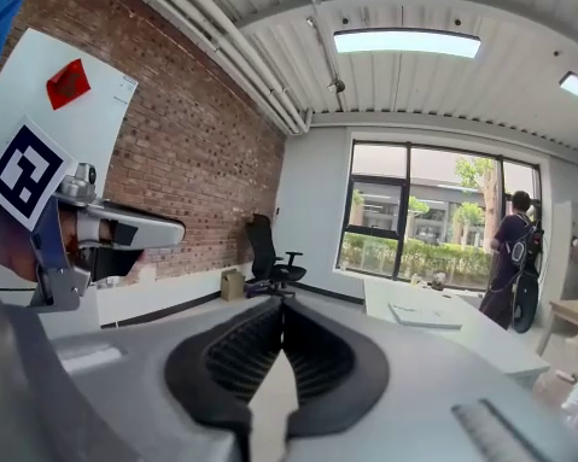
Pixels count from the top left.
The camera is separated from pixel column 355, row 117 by 242.9 cm.
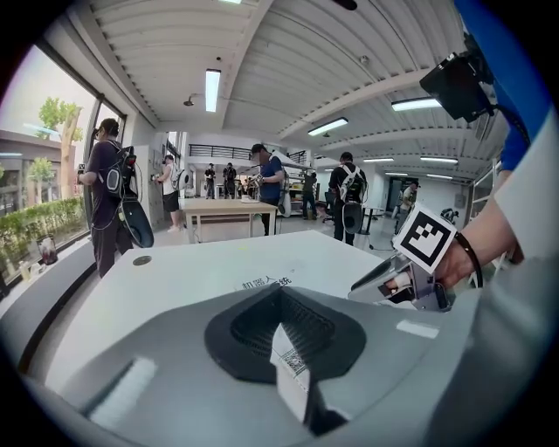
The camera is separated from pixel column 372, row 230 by 363.2 cm.
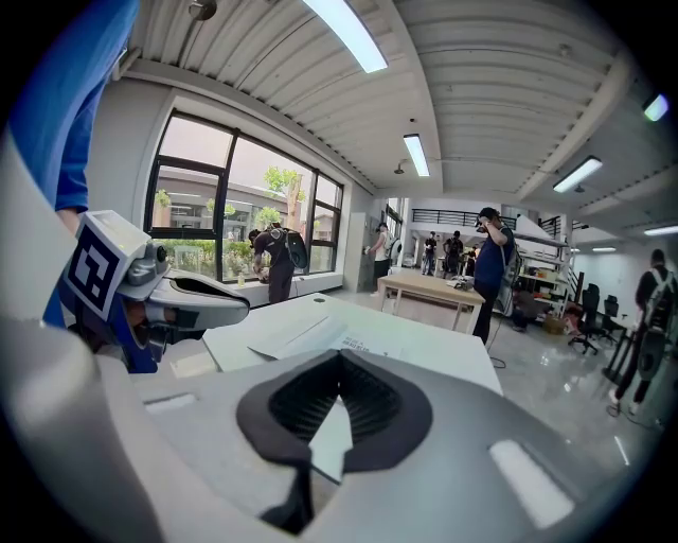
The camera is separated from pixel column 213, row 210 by 169.2 cm.
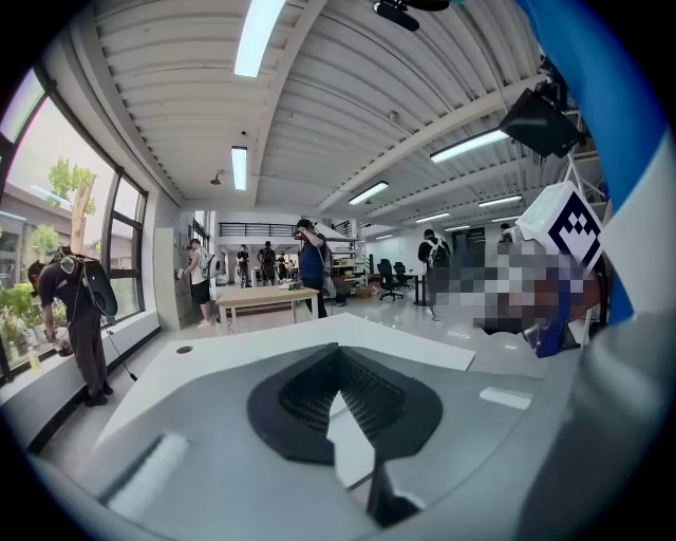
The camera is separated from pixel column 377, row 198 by 436.6 cm.
